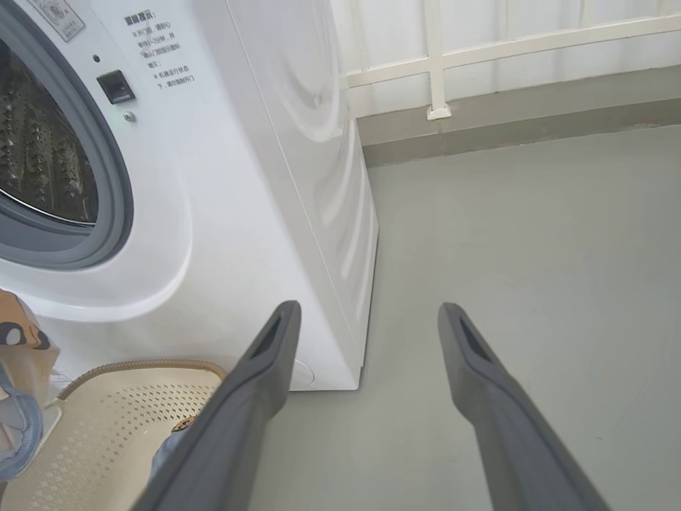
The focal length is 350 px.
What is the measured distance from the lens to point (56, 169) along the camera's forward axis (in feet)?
1.80

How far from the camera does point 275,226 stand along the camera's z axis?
0.32 m

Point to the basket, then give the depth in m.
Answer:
(138, 412), 0.557 m

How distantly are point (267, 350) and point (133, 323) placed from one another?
45.4 centimetres

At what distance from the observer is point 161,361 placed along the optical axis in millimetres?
503

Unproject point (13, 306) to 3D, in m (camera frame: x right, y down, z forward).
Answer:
(-0.300, 0.047, 0.327)

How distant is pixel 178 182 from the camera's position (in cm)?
31.3

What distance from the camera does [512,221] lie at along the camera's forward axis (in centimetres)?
72.9

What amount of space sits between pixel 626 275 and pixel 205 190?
2.116 ft

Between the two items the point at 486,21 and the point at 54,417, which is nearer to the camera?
the point at 54,417

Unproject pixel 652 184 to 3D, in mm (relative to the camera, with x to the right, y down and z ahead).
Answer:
(664, -150, 701)

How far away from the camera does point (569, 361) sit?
0.47 meters

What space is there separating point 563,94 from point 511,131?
0.22 m

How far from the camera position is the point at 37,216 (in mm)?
464

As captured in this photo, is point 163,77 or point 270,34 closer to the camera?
point 163,77

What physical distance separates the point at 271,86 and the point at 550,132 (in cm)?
90.9

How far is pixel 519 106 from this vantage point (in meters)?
0.99

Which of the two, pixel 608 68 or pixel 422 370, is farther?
pixel 608 68
